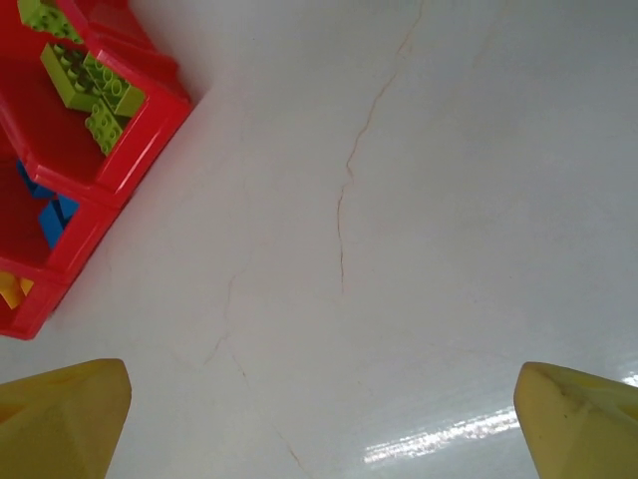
A grasp on the green brick at <76, 89> requires a jaw opening of about 0.03 metres.
In the real world, the longest dimension of the green brick at <76, 89> is about 0.07 metres.
